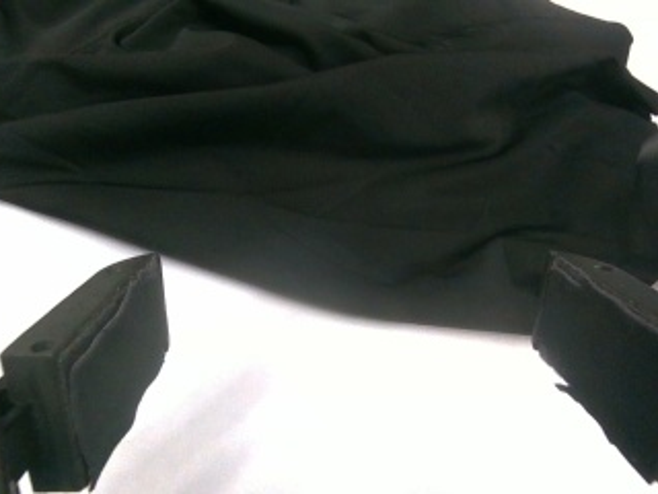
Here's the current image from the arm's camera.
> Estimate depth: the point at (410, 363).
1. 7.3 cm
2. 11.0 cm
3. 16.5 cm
3
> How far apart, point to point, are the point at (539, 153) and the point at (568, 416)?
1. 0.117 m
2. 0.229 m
1
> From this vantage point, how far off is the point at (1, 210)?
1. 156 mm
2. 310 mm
1
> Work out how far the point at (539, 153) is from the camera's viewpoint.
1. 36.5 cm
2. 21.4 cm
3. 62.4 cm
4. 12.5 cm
2
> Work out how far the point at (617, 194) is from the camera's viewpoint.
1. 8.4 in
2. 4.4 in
1
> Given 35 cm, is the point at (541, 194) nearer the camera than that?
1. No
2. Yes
2
